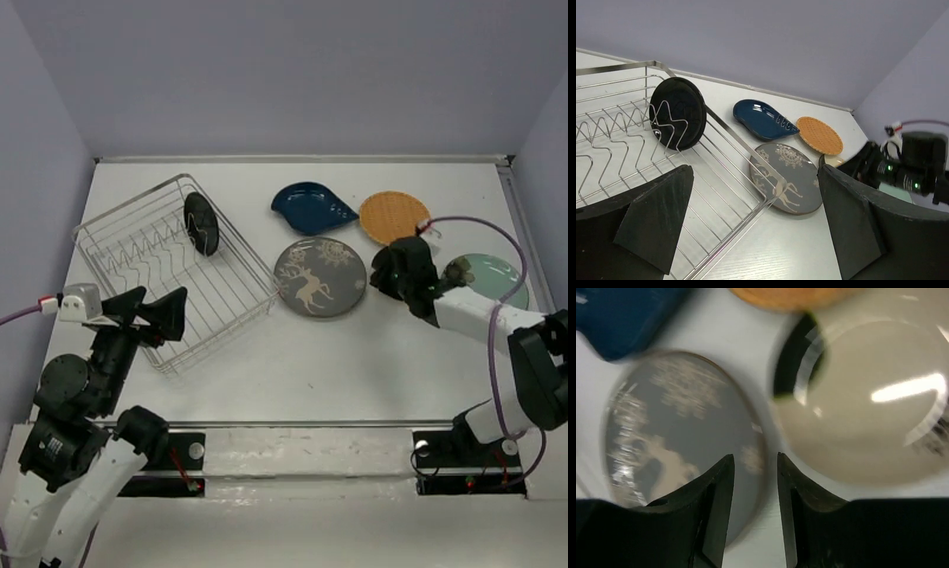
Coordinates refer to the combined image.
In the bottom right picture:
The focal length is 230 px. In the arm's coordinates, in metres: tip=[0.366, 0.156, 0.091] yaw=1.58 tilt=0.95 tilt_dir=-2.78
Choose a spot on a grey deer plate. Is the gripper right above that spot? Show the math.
Grey deer plate: pixel (681, 428)
Going straight down, the gripper lands at: (787, 451)
Offset right in the image ≈ -0.114 m
Offset up in the image ≈ 0.022 m
Image right, in the arm's axes = (cos(yaw), sin(yaw)) = (cos(1.58), sin(1.58)) = (-0.009, 1.000)
Image up, in the arm's axes = (-sin(yaw), cos(yaw)) = (-1.000, -0.009)
Move = offset right × image right + offset up × image up = -0.114 × (-0.009, 1.000) + 0.022 × (-1.000, -0.009) = (-0.021, -0.114) m
New position = tip + move = (0.366, 0.156) + (-0.021, -0.114) = (0.345, 0.042) m
Length of the move = √((-0.021)² + (-0.114)²) = 0.116 m
Lined up (within 0.02 m)? 0.116 ≥ 0.02, so no
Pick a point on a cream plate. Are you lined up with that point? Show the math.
Cream plate: pixel (867, 421)
Going straight down, the gripper lands at: (787, 451)
Offset right in the image ≈ 0.064 m
Offset up in the image ≈ 0.024 m
Image right, in the arm's axes = (cos(yaw), sin(yaw)) = (cos(1.58), sin(1.58)) = (-0.009, 1.000)
Image up, in the arm's axes = (-sin(yaw), cos(yaw)) = (-1.000, -0.009)
Move = offset right × image right + offset up × image up = 0.064 × (-0.009, 1.000) + 0.024 × (-1.000, -0.009) = (-0.025, 0.064) m
New position = tip + move = (0.366, 0.156) + (-0.025, 0.064) = (0.341, 0.220) m
Length of the move = √((-0.025)² + 0.064²) = 0.069 m
Lined up (within 0.02 m)? 0.069 ≥ 0.02, so no
